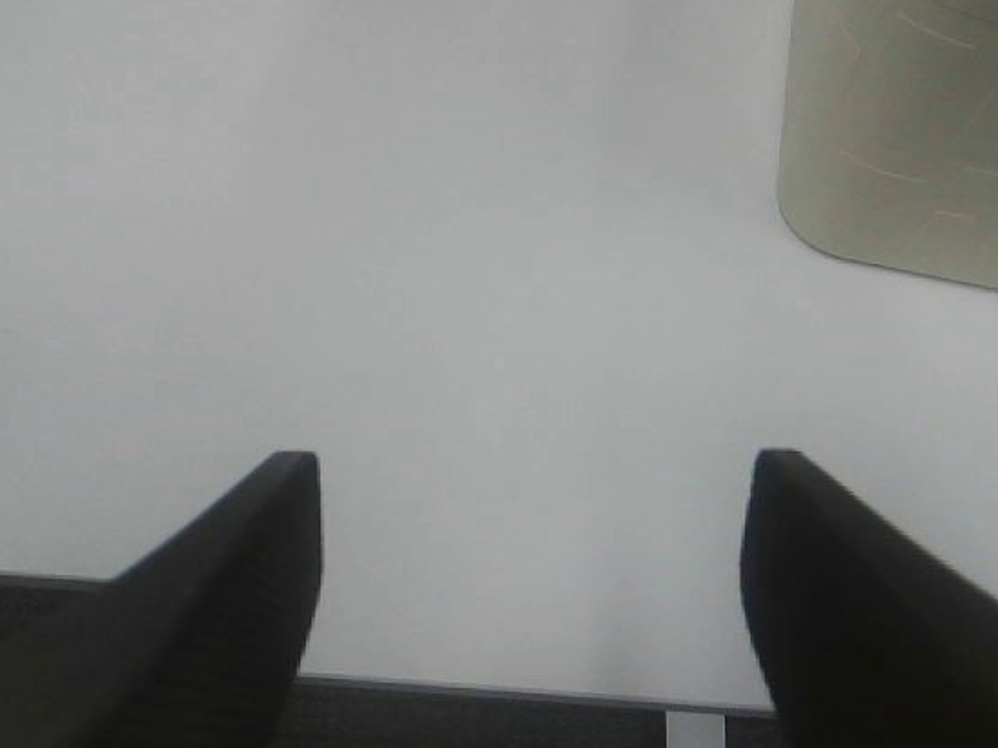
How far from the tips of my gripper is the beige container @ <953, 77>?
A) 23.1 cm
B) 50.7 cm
A
